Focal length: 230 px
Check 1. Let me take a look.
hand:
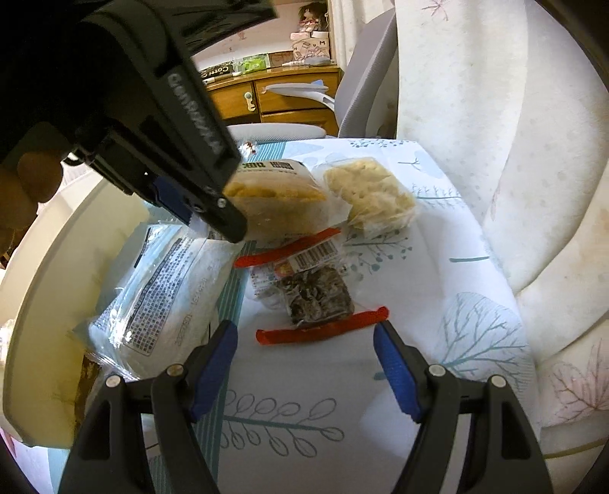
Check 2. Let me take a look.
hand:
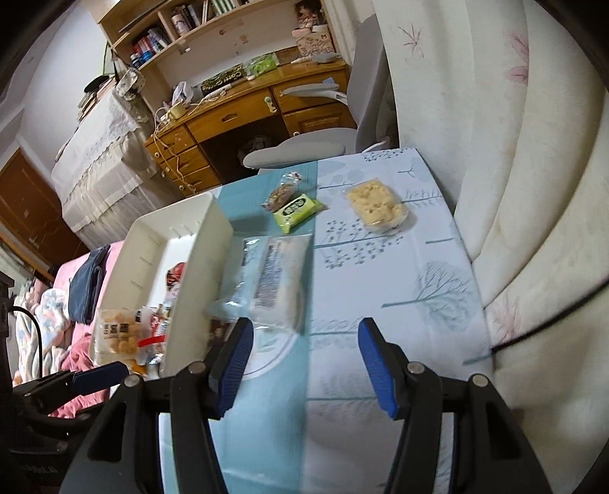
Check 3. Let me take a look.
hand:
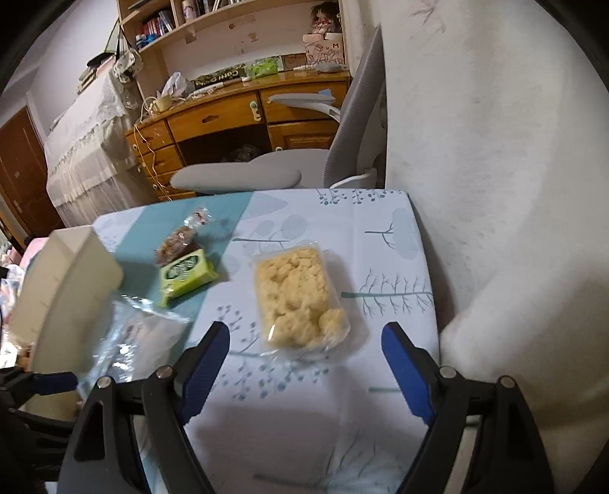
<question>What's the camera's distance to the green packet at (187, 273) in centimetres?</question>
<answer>About 21.6 cm</answer>
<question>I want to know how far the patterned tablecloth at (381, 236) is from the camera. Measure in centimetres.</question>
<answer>About 23.7 cm</answer>
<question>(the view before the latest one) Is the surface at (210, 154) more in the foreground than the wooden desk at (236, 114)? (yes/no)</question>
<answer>No</answer>
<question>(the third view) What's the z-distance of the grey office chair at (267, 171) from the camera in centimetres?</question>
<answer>About 33.0 cm</answer>
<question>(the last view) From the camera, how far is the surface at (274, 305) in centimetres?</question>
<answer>About 17.1 cm</answer>
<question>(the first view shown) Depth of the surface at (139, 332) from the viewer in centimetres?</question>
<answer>About 11.4 cm</answer>
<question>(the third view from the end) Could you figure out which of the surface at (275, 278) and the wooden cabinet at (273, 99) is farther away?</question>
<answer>The wooden cabinet at (273, 99)</answer>
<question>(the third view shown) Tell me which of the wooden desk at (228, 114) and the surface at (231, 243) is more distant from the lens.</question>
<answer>The wooden desk at (228, 114)</answer>
